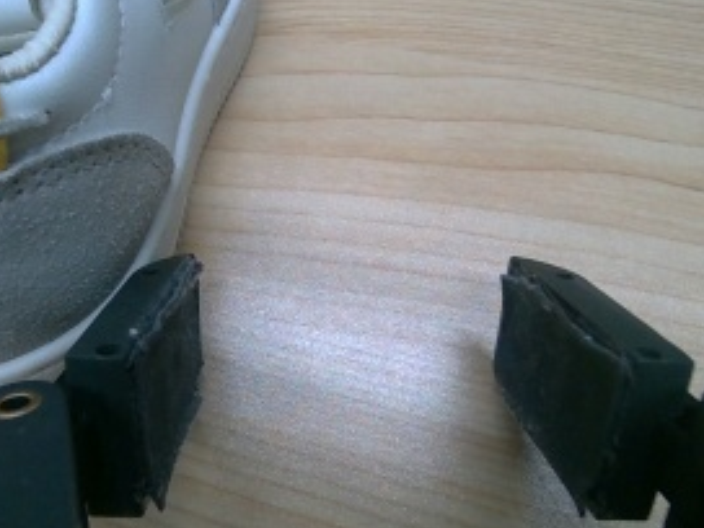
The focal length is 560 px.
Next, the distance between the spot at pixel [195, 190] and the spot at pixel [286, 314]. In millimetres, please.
Around 37 millimetres.

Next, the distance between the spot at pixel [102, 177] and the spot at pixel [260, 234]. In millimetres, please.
Around 46 millimetres.

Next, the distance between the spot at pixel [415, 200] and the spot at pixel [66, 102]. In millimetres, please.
Around 78 millimetres.

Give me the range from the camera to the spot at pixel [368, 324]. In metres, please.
About 0.112 metres.

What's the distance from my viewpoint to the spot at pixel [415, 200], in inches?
Around 5.1 inches.

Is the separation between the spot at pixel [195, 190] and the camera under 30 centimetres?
yes

